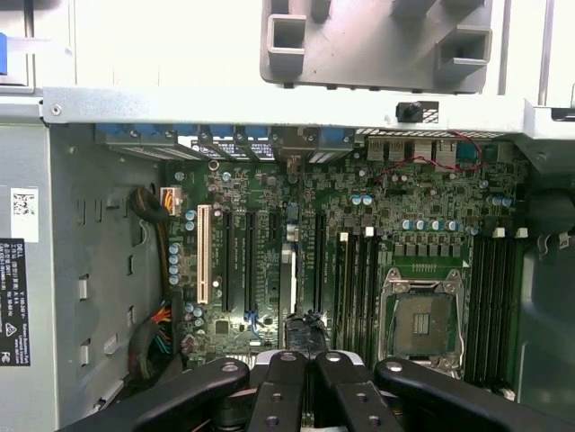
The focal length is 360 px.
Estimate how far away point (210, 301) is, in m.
0.316
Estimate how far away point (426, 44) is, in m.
0.319
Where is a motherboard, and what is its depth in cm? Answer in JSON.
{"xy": [360, 242], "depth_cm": 31.4}
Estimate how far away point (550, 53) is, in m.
0.328
